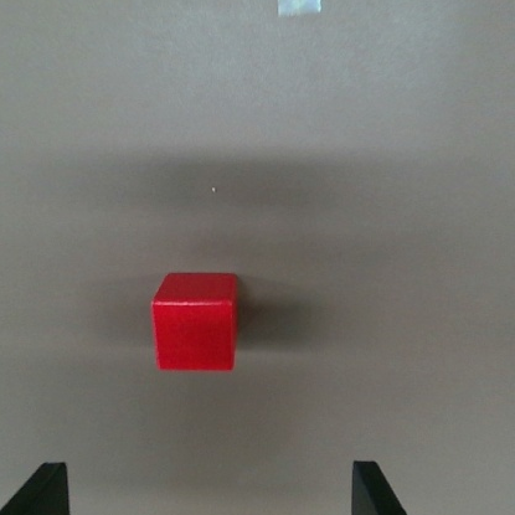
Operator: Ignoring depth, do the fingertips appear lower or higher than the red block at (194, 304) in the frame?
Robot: lower
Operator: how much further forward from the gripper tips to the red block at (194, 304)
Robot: roughly 13 centimeters
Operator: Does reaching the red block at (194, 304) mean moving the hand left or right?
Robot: left
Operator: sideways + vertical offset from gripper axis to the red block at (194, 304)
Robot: left by 2 centimeters; up by 4 centimeters
